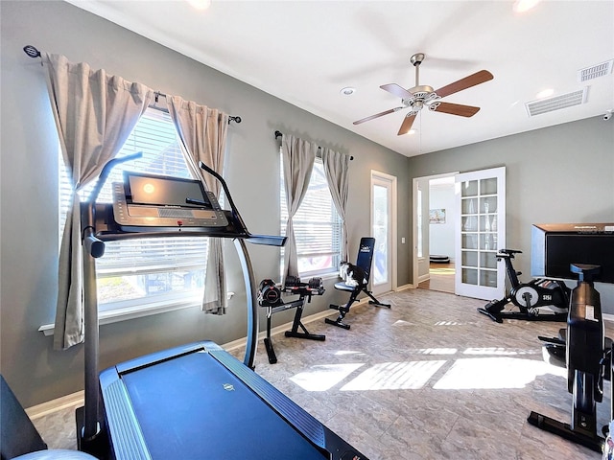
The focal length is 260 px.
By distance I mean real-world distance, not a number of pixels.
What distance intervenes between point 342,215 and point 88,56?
10.7 ft

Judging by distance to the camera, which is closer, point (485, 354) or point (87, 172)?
point (87, 172)

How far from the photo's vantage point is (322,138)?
3865mm

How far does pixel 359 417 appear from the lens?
5.88 feet

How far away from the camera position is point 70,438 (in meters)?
1.61

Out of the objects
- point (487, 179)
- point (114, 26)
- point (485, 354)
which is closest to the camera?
point (114, 26)

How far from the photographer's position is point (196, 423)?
1248mm

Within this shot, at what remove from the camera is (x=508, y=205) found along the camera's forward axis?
14.8 feet

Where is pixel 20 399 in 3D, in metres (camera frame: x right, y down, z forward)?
(-1.93, 1.14, 1.72)

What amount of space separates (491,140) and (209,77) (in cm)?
486

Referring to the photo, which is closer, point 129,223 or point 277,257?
point 129,223

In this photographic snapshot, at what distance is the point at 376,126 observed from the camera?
420cm

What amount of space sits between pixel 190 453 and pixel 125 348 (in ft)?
4.73

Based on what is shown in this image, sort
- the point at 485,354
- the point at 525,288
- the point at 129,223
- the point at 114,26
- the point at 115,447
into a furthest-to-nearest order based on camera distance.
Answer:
the point at 525,288, the point at 485,354, the point at 114,26, the point at 129,223, the point at 115,447

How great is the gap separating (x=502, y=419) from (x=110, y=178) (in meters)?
3.42

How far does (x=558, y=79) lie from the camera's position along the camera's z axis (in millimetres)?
2854

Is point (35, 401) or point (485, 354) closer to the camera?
point (35, 401)

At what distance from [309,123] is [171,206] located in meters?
2.66

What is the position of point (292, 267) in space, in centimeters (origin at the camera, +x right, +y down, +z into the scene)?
(-19, 48, 325)

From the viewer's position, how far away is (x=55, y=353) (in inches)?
72.3

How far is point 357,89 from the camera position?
3109 millimetres

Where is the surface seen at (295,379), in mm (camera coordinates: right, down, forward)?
(-96, 1308, 2227)

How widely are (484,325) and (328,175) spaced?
2.99m
